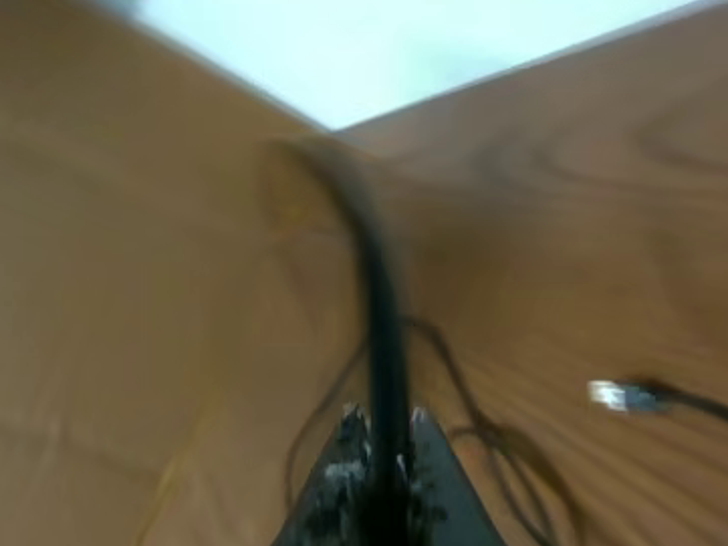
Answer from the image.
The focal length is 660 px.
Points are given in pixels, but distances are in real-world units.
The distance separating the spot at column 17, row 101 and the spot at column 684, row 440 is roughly 93.2 cm.
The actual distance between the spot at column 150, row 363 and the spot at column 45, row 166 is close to 32.7 cm.
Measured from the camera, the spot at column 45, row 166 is 93.1 cm away.
